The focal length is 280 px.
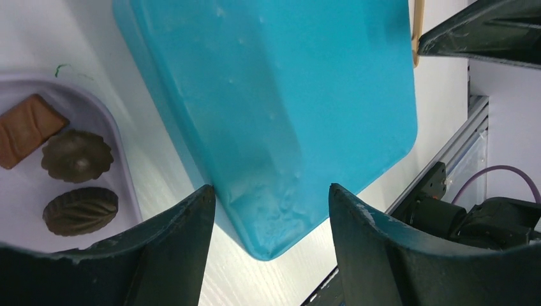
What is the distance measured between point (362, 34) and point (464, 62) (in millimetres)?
368

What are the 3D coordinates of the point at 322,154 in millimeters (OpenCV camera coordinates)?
(32, 0, 187)

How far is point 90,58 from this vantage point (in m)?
0.15

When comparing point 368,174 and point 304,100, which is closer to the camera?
point 304,100

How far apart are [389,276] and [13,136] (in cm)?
16.7

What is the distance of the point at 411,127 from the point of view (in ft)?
0.78

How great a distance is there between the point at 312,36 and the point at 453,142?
43.4cm

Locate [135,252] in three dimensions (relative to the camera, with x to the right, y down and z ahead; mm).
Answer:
(-32, 23, 63)

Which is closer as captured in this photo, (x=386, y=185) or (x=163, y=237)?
(x=163, y=237)

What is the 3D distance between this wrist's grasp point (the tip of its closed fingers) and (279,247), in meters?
0.05

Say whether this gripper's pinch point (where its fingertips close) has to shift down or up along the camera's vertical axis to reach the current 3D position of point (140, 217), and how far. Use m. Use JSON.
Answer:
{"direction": "down", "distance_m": 0.023}

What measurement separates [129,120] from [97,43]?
1.79 inches

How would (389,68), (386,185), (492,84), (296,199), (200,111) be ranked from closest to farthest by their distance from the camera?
(200,111)
(296,199)
(389,68)
(386,185)
(492,84)

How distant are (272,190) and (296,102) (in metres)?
0.06

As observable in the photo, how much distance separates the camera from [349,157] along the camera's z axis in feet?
0.66

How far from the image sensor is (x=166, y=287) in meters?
0.08

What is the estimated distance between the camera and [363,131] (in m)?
0.20

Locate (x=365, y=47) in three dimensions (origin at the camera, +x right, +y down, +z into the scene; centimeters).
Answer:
(6.2, -7.3, 18.9)

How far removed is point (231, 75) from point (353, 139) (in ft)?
0.34

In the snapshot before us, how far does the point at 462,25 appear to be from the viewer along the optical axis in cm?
15.6

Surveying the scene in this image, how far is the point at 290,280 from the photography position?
0.29 m

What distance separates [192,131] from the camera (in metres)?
0.14

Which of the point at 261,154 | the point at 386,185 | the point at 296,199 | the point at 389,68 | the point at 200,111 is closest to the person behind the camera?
the point at 200,111

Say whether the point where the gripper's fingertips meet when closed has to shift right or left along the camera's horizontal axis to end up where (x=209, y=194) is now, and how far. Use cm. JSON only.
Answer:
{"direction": "left", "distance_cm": 2.9}

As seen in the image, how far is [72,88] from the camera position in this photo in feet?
0.46

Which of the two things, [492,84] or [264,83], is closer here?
[264,83]

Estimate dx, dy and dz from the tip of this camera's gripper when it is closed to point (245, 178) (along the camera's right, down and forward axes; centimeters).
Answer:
(-1.5, -0.4, 0.7)
